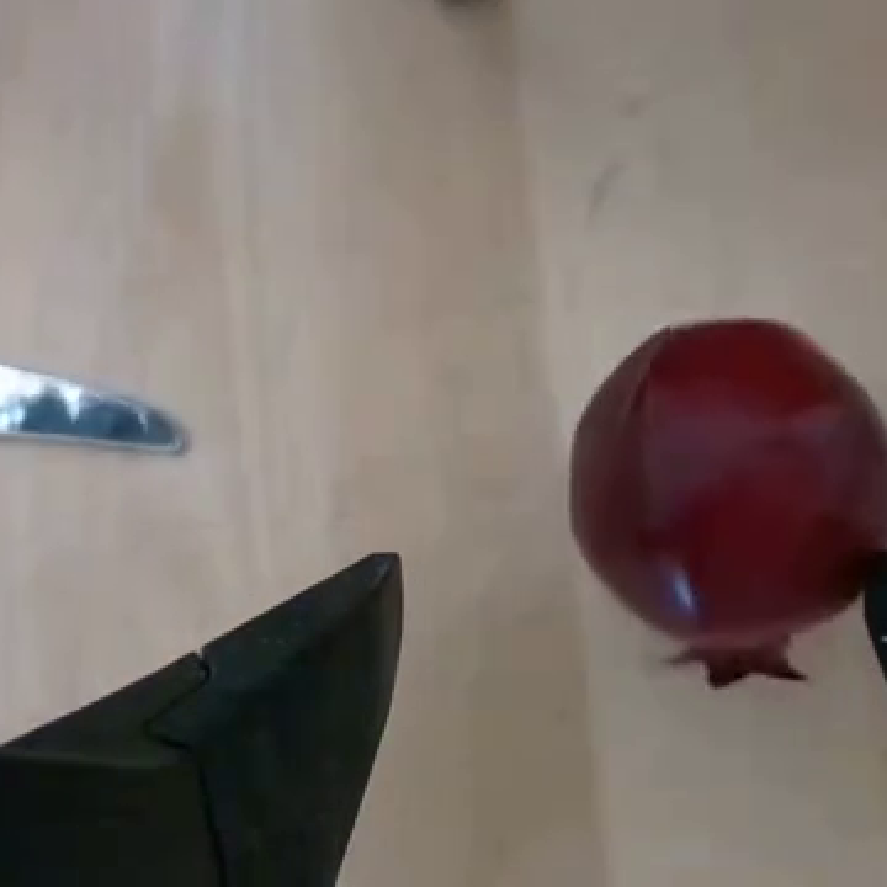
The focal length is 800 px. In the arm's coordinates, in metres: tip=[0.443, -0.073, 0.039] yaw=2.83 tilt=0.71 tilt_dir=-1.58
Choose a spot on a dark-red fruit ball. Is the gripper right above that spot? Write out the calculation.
Dark-red fruit ball: pixel (730, 484)
Where the gripper would land: (634, 582)
Offset right in the image ≈ 0.014 m
Offset up in the image ≈ 0.012 m
Image right, in the arm's axes = (cos(yaw), sin(yaw)) = (cos(2.83), sin(2.83)) = (-0.952, 0.307)
Image up, in the arm's axes = (-sin(yaw), cos(yaw)) = (-0.307, -0.952)
Move = offset right · image right + offset up · image up = 0.014 · (-0.952, 0.307) + 0.012 · (-0.307, -0.952) = (-0.017, -0.007) m
Target = tip + move = (0.443, -0.073) + (-0.017, -0.007) = (0.426, -0.080) m
Length of the move = √((-0.017)² + (-0.007)²) = 0.018 m
Lined up (within 0.02 m)? 0.018 < 0.02, so yes
